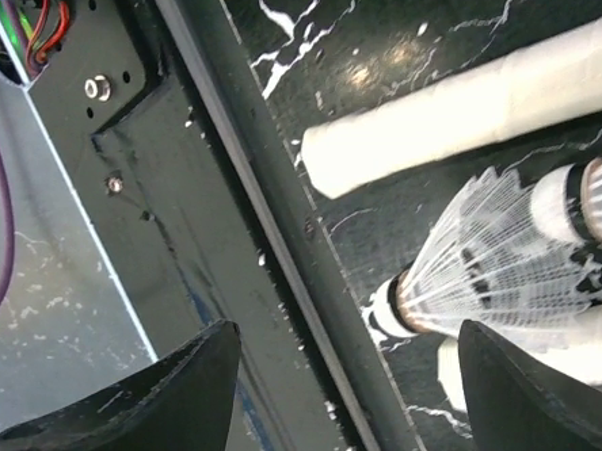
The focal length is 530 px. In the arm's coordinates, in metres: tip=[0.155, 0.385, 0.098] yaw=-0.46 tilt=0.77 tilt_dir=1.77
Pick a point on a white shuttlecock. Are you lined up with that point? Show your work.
White shuttlecock: pixel (524, 275)
Spot straight below the gripper: (421, 284)
Error right in the image ≈ 0.027 m
Error up in the image ≈ -0.002 m
Image right, in the arm's axes = (cos(yaw), sin(yaw)) = (cos(-0.46), sin(-0.46)) = (0.896, -0.444)
Image up, in the arm's axes = (-sin(yaw), cos(yaw)) = (0.444, 0.896)
Move = error right × image right + error up × image up = 0.027 × (0.896, -0.444) + (-0.002) × (0.444, 0.896) = (0.023, -0.014) m
Goal = tip + move = (0.155, 0.385) + (0.023, -0.014) = (0.178, 0.371) m
Distance to move = √(0.023² + (-0.014)²) = 0.027 m
Lined up (within 0.02 m)? 0.027 ≥ 0.02, so no
